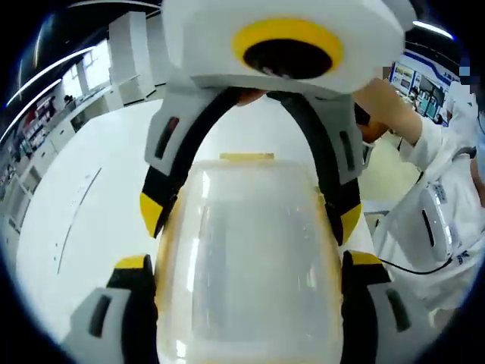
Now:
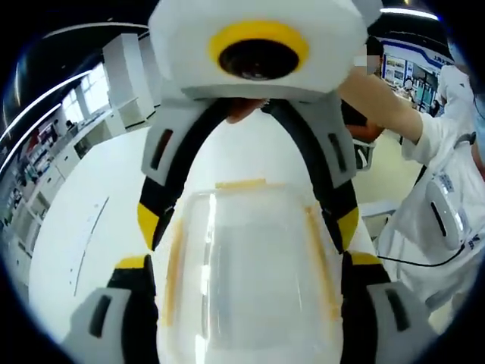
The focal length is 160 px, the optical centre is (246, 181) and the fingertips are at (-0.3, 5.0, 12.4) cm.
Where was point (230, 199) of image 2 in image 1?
[235, 172]
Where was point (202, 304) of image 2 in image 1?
[195, 288]
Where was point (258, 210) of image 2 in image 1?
[264, 186]
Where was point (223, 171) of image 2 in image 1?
[228, 145]
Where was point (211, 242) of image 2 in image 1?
[211, 218]
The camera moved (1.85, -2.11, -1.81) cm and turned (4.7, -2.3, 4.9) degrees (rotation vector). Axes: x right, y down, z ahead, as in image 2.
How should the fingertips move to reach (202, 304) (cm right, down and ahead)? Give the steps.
Same point in image 1: (195, 288)
Lens distortion: too large to triangulate
Depth: about 15.1 cm
Right of the camera: about -5.5 cm
Down from the camera: about 15.4 cm
From the fingertips = (right, down, depth) - fingertips = (-5.5, 15.4, 15.1) - (-0.3, 5.0, 12.4) = (-5.2, 10.4, 2.7) cm
If I closed now, would that point be between the fingertips? no
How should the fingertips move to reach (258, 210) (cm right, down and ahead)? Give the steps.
Same point in image 1: (264, 186)
Lens distortion: small
Corrected for the turn = (264, 186) rotated by (-4.7, 2.3, -4.9) degrees = (272, 197)
Shift in x = 272 - 258 = 14 px
Pixels from centre = 272 - 246 = 26 px
Depth = (focal length * move right - pixels from centre * move ahead) / shift = (160 * 1.85 - 26 * (-1.81)) / 14 = (296 - (-47.06)) / 14 = 343.06 / 14 = 24.5 cm
Right of the camera = (x - centre x) * depth / focal length = (258 - 246) * 24.5 / 160 = 1.8 cm
Down from the camera = (y - centre y) * depth / focal length = (210 - 181) * 24.5 / 160 = 4.4 cm
From the fingertips = (right, down, depth) - fingertips = (1.8, 4.4, 24.5) - (-0.3, 5.0, 12.4) = (2.1, -0.6, 12.1) cm
If I closed now, would that point be between the fingertips? no
